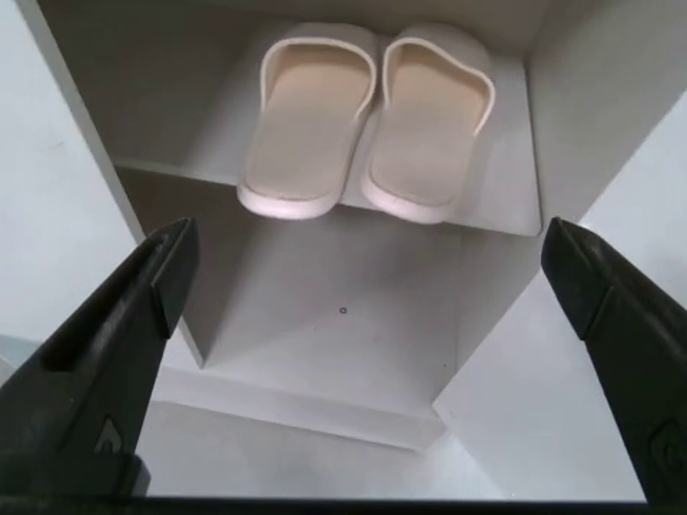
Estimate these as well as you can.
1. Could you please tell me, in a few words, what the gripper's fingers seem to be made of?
Black plastic or rubber, it seems
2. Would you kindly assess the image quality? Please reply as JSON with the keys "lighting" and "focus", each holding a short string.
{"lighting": "dim and soft, with shadows inside the compartment and brighter surfaces outside", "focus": "slightly soft"}
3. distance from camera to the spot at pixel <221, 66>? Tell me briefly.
About 15.4 inches from the camera.
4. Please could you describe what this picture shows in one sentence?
Two black gripper fingers frame a view into a white cabinet, where a pair of pale beige or pinkish slippers sits side by side on a shelf above an empty lower space.
